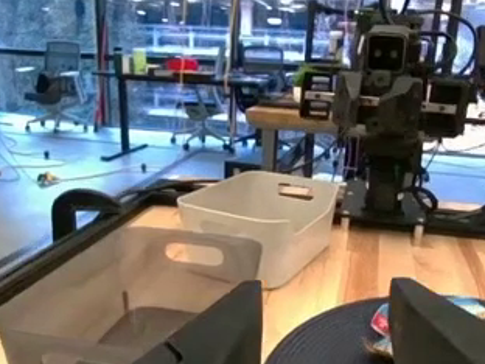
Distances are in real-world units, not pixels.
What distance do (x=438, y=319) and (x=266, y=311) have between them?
0.43 metres

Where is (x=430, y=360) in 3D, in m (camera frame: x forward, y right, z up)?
(0.078, 0.031, -0.029)

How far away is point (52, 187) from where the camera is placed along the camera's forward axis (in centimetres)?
389.4

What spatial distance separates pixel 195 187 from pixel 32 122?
4.86 m

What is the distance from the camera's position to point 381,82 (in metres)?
0.58

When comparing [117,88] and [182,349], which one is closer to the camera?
[182,349]

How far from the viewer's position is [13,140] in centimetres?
503.9

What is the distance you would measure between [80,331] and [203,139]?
13.583 feet

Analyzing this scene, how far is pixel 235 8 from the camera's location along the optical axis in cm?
424.3

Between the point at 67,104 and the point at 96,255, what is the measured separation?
497.8 cm

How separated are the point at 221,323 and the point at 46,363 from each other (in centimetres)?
27.1

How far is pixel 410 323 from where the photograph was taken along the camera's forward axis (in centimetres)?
8.8

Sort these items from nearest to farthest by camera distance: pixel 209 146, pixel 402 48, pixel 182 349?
pixel 182 349 → pixel 402 48 → pixel 209 146

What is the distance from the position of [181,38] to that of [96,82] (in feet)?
3.27

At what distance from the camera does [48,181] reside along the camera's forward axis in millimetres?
4020

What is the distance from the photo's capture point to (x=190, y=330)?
0.260 ft

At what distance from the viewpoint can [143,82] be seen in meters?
4.78

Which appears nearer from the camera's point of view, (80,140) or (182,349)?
(182,349)

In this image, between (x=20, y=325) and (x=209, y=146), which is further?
(x=209, y=146)

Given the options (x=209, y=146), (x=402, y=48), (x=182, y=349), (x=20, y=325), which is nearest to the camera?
(x=182, y=349)

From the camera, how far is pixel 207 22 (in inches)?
174.24

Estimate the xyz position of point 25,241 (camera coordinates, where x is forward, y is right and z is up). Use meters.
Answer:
(2.884, -1.202, -0.338)

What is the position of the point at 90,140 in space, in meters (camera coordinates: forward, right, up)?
(5.076, -1.465, 0.393)
